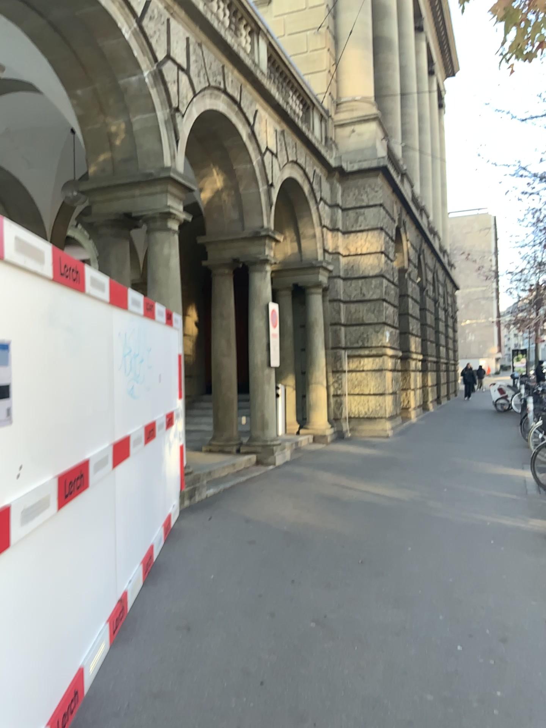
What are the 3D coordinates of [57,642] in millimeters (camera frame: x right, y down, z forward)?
(-908, 1210, 2570)

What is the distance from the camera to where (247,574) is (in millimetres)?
4430

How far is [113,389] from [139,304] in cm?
125

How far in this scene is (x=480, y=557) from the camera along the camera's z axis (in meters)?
4.74

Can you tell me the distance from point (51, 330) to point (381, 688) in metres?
2.27

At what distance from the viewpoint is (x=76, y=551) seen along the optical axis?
2881 mm

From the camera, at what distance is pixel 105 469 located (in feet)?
11.3

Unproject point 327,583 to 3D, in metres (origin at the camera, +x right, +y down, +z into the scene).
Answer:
(0.39, 1.59, 4.26)

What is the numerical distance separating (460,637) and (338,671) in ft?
2.67

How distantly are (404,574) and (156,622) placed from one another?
71.2 inches

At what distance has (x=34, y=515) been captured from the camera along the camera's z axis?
2332 mm

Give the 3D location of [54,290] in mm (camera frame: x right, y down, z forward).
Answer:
(-920, -279, 2570)

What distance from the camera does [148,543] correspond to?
4742 millimetres

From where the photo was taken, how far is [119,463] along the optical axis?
3.78 m

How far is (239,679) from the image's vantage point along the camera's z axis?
301 centimetres

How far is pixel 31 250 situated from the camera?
2262mm
